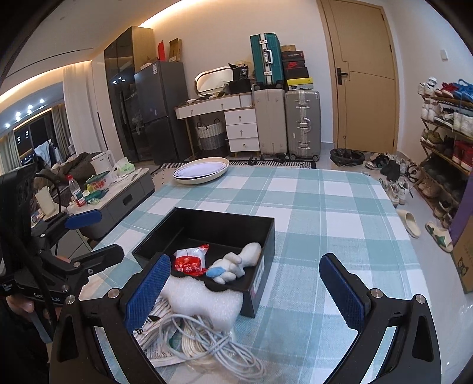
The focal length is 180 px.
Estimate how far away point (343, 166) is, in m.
1.002
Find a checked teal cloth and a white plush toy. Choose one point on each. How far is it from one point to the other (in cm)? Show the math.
Checked teal cloth: pixel (342, 214), depth ≈ 34.6 cm
White plush toy: pixel (225, 270), depth ≈ 24.1 cm
Gap in the image plane ≈ 24.4 cm
Depth gap = 34.6 - 24.1 = 10.5 cm
Total distance = √(gap in the image plane² + depth gap²) = √(24.4² + 10.5²) = 26.6 cm
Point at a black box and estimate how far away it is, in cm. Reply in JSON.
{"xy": [296, 72], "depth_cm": 140.7}
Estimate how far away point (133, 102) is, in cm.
197.9
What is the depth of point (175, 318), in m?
0.176
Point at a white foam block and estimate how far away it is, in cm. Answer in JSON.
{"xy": [189, 297], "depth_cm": 15.2}
